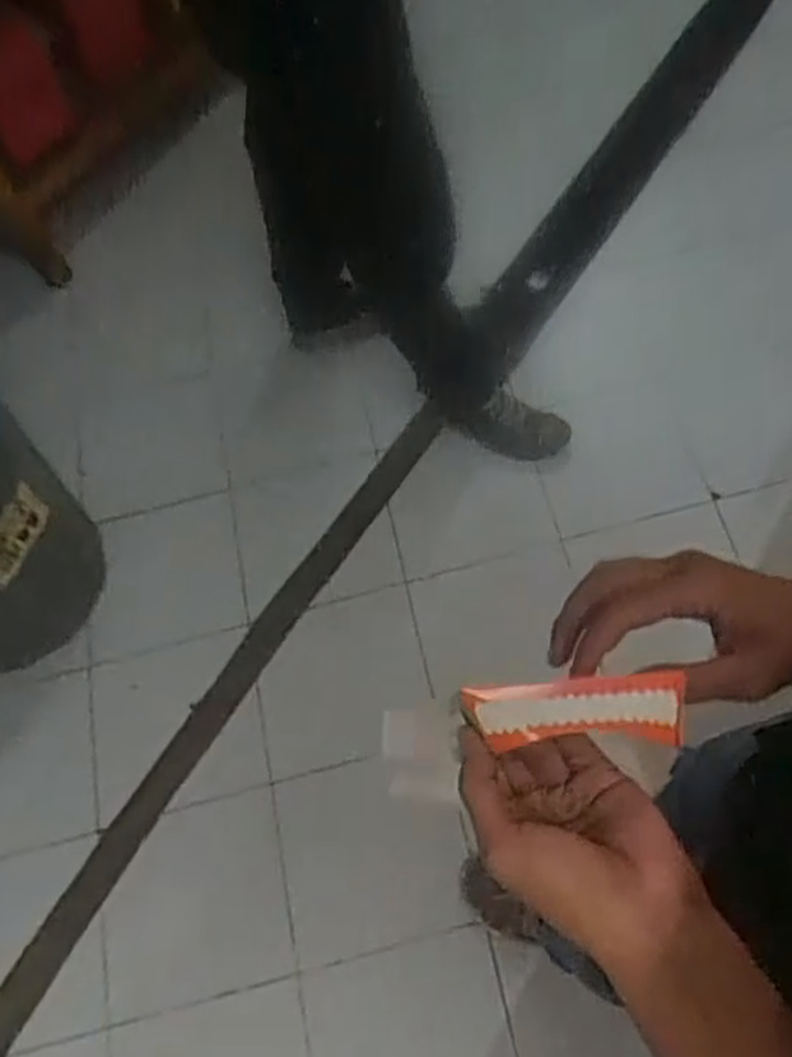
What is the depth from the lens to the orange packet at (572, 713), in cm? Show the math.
Edges: (462, 713), (683, 706)
Actual size across the view ≈ 10.3 cm
Apparent size = √((683 − 462)² + (713 − 706)²) = 221 px
Focal length ≈ 910 px
Depth = focal length × actual size ÷ apparent size = 910 × 10.3 ÷ 221 = 42.4 cm
